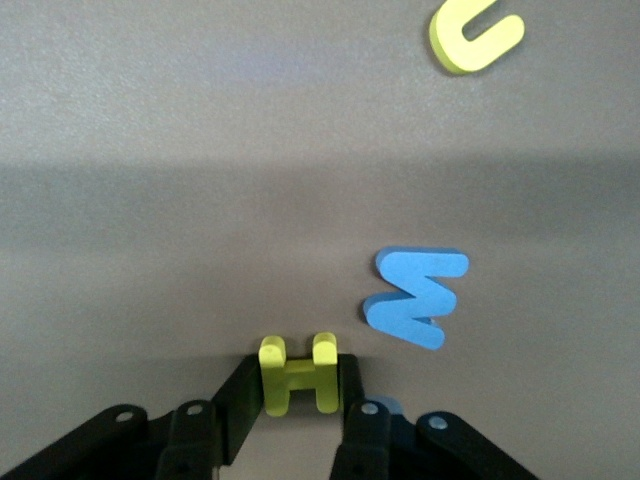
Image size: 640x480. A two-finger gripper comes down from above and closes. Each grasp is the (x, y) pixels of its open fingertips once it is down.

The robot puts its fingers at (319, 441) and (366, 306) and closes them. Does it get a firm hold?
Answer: No

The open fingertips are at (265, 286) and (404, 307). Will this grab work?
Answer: No

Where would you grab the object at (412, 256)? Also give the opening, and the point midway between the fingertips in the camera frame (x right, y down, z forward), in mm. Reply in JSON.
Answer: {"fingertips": [[339, 278], [478, 302]], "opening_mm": 54, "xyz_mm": [33, 18, 146]}

